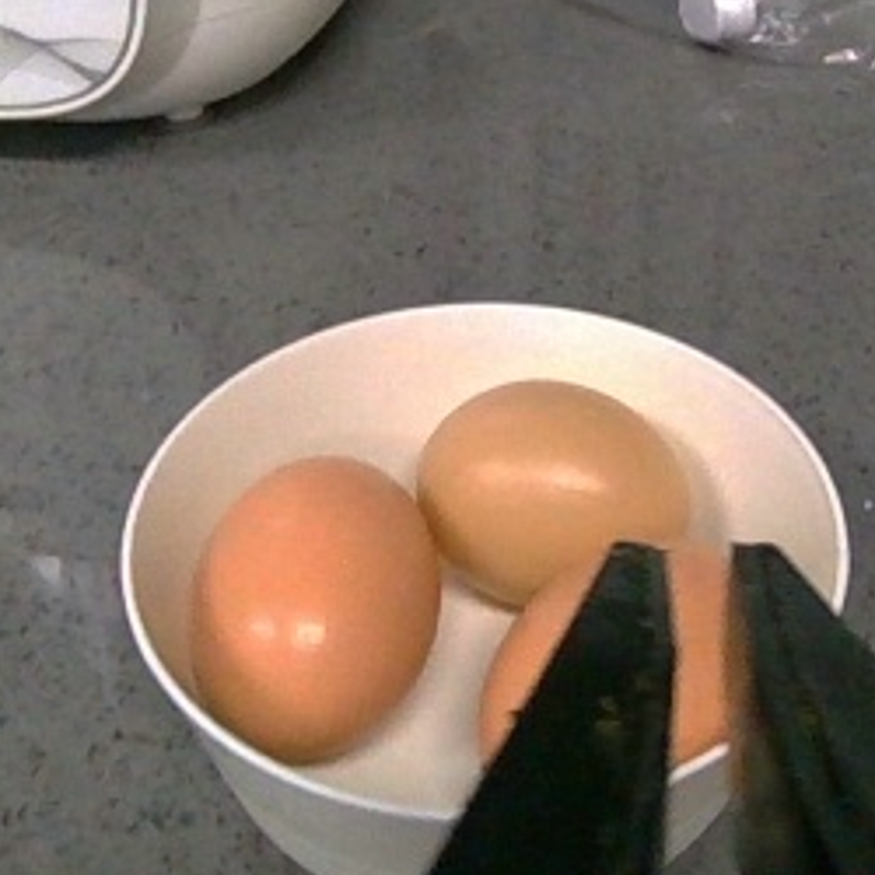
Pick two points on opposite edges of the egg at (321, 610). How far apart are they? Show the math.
Actual size ≈ 4.1 cm
Edges: (203, 551), (422, 660)
Size in pixels = sqrt((422 - 203)^2 + (660 - 551)^2) = 245 px
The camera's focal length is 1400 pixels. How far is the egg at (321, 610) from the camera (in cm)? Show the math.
Depth = focal length * actual size / size in pixels = 1400 * 4.1 / 245 = 23.4 cm
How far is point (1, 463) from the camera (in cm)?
31.0
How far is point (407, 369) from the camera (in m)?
0.278
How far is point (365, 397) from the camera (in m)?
0.275
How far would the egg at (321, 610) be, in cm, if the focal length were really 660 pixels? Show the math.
Depth = focal length * actual size / size in pixels = 660 * 4.1 / 245 = 11.0 cm
